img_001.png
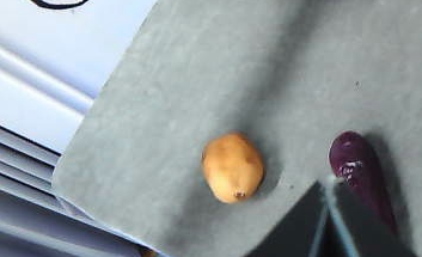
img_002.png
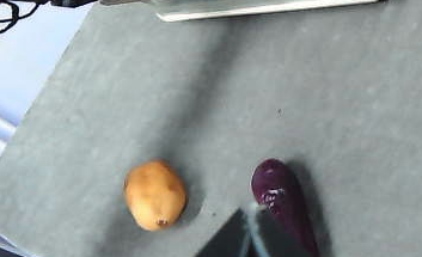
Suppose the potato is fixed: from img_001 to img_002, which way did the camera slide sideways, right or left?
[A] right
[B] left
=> A
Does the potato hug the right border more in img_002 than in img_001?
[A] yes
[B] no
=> B
